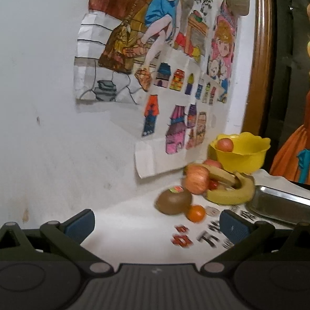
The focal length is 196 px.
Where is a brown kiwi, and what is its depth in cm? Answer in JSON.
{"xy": [173, 202], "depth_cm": 32.9}
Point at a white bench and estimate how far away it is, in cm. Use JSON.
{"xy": [129, 218], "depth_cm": 31.2}
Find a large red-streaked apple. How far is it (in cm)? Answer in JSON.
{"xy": [196, 178], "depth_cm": 42.7}
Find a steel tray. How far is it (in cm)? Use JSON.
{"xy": [286, 204], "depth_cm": 44.0}
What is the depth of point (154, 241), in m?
0.267
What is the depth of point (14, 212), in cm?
19.4
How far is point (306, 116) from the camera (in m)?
0.863
